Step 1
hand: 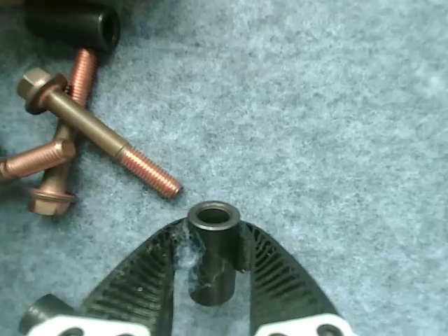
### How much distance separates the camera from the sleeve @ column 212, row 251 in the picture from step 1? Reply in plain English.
Approximately 4.2 inches.

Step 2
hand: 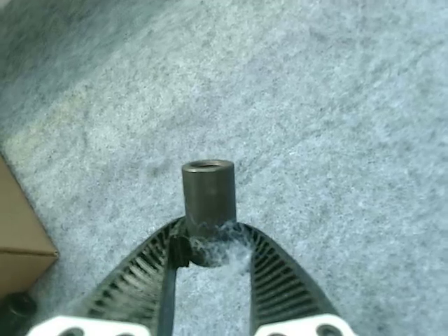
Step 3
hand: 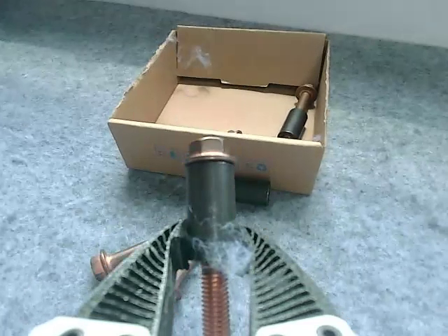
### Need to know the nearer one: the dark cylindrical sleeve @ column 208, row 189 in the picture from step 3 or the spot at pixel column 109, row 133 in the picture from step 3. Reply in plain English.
The dark cylindrical sleeve @ column 208, row 189 in the picture from step 3 is nearer the lens.

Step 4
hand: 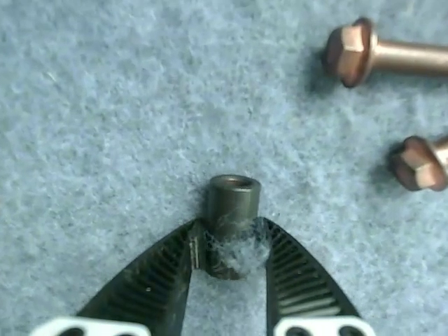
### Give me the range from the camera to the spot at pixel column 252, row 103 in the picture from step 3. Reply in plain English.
Roughly 12.4 inches from the viewpoint.

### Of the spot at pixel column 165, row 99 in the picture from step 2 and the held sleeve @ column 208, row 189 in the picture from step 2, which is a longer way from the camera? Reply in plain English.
It's the spot at pixel column 165, row 99 in the picture from step 2.

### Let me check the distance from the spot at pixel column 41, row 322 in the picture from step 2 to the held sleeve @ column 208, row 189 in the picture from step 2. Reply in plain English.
~6.6 inches

